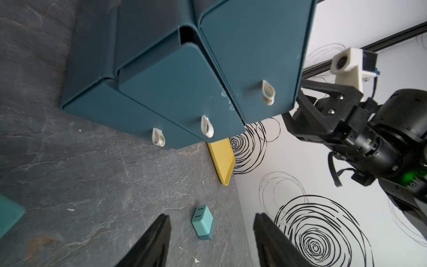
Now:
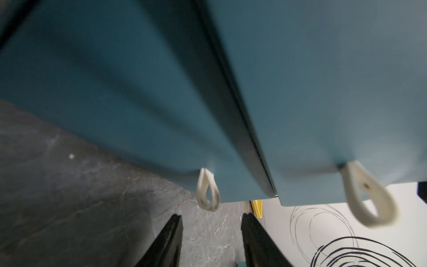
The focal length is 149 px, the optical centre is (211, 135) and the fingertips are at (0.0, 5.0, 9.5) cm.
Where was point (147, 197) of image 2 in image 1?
[120, 153]
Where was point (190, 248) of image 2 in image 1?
[151, 185]
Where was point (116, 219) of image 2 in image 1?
[103, 160]
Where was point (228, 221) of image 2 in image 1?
[188, 180]
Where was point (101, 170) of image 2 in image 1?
[94, 137]
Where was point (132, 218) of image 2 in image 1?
[112, 161]
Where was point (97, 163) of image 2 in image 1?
[92, 134]
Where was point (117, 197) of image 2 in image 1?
[103, 150]
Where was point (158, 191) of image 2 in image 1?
[127, 152]
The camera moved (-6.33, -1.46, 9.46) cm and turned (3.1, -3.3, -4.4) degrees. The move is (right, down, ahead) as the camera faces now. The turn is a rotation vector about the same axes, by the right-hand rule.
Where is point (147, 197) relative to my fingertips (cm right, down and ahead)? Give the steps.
In image 1: (120, 153)
Lens distortion: small
With the camera's turn undone = (120, 153) rotated by (-3.1, 3.3, 4.4) degrees = (129, 154)
Shift in y = 154 − 197 = -43 px
Pixels from centre = 154 − 135 = 19 px
Depth = (focal length × move down − pixels from centre × move ahead) / shift = (149 × (-1.46) − 19 × 9.46) / (-43) = (-217.54 − 179.74) / (-43) = -397.28 / (-43) = 9.2 cm
Right of the camera ≈ -4.0 cm
Down from the camera ≈ 3.6 cm
From the fingertips = (right, down, depth) − fingertips = (-4.0, 3.6, 9.2) − (0.0, 5.0, 9.5) = (-4.0, -1.4, -0.3) cm
Between the fingers? maybe
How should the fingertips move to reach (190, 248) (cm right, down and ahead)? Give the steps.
In image 1: (151, 185)
Lens distortion: small
With the camera's turn undone = (151, 185) rotated by (-3.1, 3.3, 4.4) degrees = (156, 188)
Shift in y = 188 − 248 = -60 px
Pixels from centre = 188 − 135 = 53 px
Depth = (focal length × move down − pixels from centre × move ahead) / shift = (149 × (-1.46) − 53 × 9.46) / (-60) = (-217.54 − 501.38) / (-60) = -718.92 / (-60) = 12.0 cm
Right of the camera ≈ -1.7 cm
Down from the camera ≈ 8.5 cm
From the fingertips = (right, down, depth) − fingertips = (-1.7, 8.5, 12.0) − (0.0, 5.0, 9.5) = (-1.7, 3.5, 2.5) cm
Between the fingers? no
